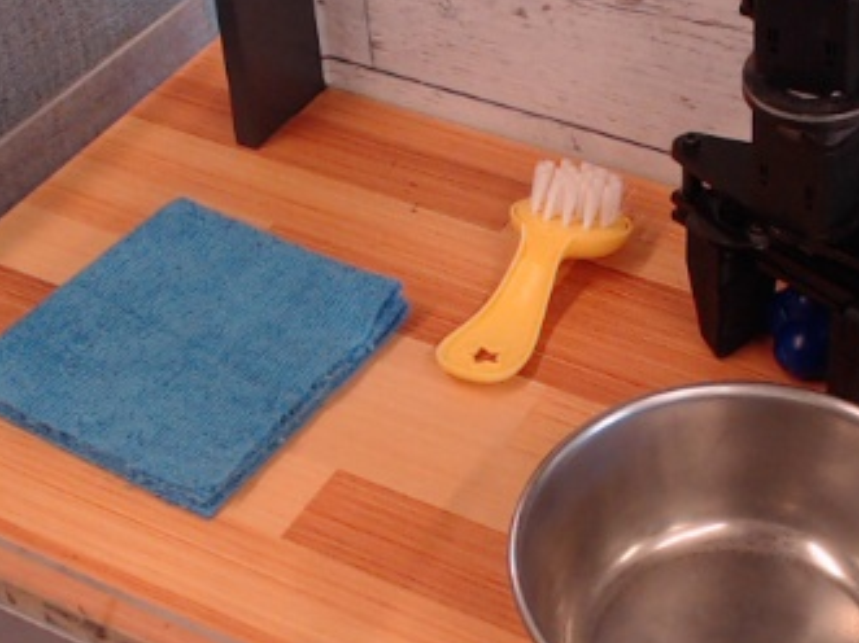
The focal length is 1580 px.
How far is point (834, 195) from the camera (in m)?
0.428
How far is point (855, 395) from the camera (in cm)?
46.0
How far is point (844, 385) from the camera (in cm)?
46.1
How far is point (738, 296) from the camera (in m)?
0.492
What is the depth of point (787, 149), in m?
0.426
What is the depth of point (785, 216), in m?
0.443
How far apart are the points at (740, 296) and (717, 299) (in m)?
0.011
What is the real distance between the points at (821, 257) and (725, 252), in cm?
3.0
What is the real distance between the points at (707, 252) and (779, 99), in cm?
7.4
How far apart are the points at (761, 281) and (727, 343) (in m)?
0.022
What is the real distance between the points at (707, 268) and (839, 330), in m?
0.052
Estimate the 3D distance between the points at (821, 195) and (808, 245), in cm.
1.9
